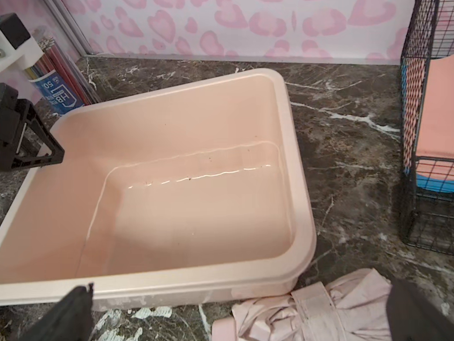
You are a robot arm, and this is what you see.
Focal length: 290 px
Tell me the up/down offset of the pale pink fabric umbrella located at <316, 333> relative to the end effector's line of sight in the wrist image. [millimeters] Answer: You need 161 mm down.
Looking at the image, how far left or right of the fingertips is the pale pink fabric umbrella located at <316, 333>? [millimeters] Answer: 72 mm to the right, roughly.
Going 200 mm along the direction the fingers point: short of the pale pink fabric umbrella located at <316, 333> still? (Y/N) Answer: N.
